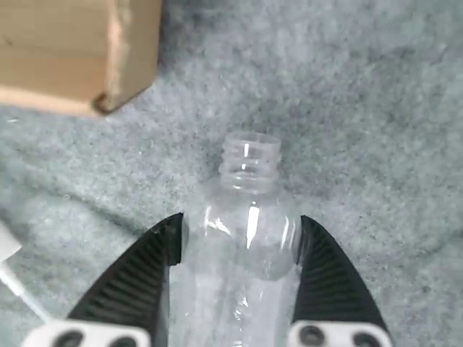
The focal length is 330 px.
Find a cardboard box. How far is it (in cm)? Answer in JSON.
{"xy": [77, 57], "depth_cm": 10.4}
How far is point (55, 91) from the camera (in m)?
0.068
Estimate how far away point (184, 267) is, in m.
0.123
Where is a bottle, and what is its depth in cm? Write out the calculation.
Location: (256, 267)
Edges: (182, 237), (298, 245)
Size in the image = √((298 - 182)² + (245 - 237)²) = 116 px
True size ≈ 4.3 cm
Depth = focal length × true size / size in the image = 330 × 4.3 / 116 = 12.2 cm
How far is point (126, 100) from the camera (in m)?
0.080
